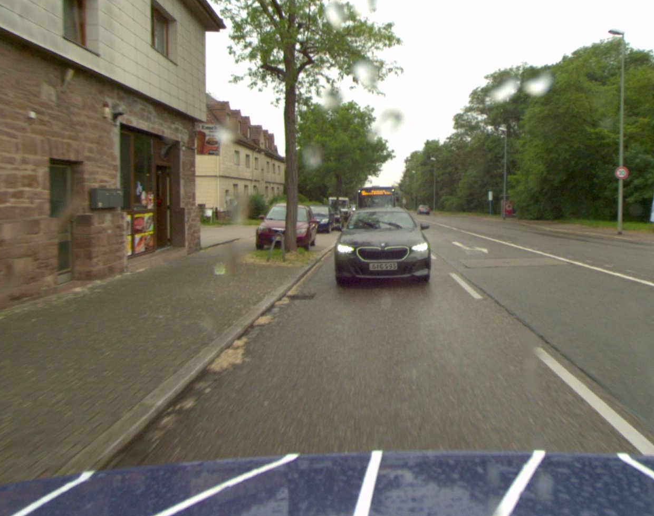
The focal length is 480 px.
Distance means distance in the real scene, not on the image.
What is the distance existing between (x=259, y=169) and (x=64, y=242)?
38.1m

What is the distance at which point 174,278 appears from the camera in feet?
34.6

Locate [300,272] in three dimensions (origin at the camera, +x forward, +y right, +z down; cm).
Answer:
(1173, -55, 30)

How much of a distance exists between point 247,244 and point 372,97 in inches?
345

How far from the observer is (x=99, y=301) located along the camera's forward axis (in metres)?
8.09

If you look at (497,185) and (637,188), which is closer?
(637,188)

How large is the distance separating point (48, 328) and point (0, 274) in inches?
41.1

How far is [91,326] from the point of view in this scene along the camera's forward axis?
660cm

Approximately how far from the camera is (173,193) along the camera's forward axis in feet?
42.6

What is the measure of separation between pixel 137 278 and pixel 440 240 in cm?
1328

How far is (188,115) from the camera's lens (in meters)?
12.7

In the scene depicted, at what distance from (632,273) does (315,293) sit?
6.96 metres

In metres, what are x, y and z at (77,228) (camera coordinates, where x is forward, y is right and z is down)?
(8.66, -4.16, -0.55)

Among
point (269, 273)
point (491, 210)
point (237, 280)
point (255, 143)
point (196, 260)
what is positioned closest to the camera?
point (237, 280)

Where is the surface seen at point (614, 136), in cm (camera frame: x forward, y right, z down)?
(3016, 1970, -824)

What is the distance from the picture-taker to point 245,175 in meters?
40.3

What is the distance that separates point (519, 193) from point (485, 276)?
4529 cm

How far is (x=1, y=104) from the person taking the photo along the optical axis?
6.70 metres

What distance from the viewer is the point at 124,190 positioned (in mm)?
10472

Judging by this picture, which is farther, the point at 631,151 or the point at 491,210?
the point at 491,210

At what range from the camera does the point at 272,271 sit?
11.5 metres

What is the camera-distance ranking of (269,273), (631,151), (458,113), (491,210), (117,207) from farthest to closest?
(458,113), (491,210), (631,151), (269,273), (117,207)

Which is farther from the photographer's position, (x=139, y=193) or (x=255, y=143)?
(x=255, y=143)
